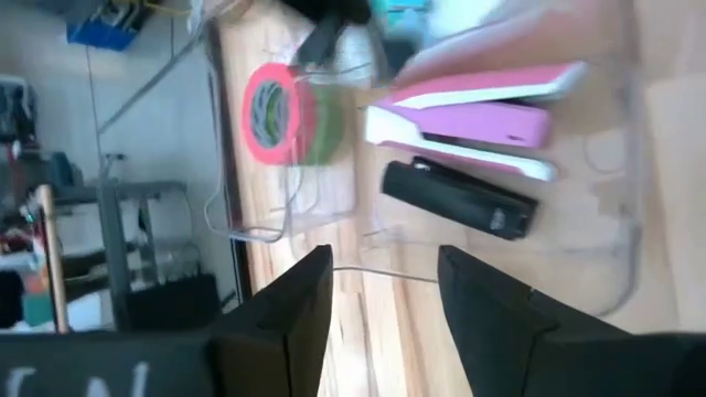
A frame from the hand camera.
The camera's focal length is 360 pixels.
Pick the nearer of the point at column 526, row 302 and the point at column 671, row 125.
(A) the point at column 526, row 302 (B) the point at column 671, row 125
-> A
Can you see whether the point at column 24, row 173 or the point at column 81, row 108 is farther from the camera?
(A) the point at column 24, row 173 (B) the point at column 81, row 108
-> B
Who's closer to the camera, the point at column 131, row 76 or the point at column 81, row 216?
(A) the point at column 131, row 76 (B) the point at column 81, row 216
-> B
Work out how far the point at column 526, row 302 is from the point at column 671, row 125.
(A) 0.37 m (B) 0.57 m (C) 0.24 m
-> C
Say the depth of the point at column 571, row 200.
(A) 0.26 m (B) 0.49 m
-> A
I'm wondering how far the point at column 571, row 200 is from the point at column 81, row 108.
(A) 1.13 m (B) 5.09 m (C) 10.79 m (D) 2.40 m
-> B
